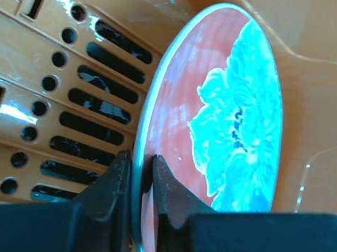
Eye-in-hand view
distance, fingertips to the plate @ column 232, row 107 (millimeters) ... 117
